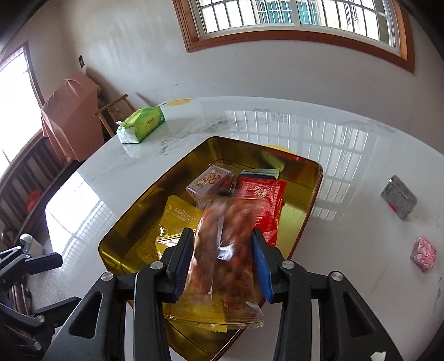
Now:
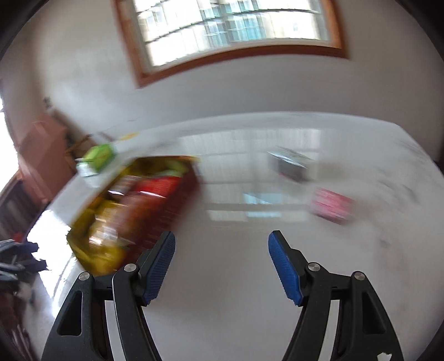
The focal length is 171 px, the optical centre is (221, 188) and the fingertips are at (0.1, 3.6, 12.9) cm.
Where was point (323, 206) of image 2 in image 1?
[421, 255]
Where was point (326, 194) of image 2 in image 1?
[425, 244]
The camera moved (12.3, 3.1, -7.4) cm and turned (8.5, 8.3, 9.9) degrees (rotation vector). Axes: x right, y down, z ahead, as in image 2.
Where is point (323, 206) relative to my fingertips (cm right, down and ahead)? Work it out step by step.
Same point in image 1: (421, 255)
Lens distortion: too large to triangulate
Depth ≈ 17.9 cm
Right of the camera ≈ 12.3 cm
Down from the camera ≈ 2.1 cm
From the fingertips = (right, down, depth) − fingertips = (12.3, 2.1, 17.9) − (0.1, 3.6, 12.9) = (12.2, -1.5, 5.0) cm
Between the fingers? no
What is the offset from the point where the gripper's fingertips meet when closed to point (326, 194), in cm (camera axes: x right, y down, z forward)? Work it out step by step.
Same point in image 1: (425, 244)
Lens distortion: too large to triangulate
Depth ≈ 18.3 cm
Right of the camera ≈ 13.1 cm
Down from the camera ≈ 0.7 cm
From the fingertips = (right, down, depth) − fingertips = (13.1, 0.7, 18.3) − (0.1, 3.6, 12.9) = (13.0, -2.9, 5.4) cm
Between the fingers? no
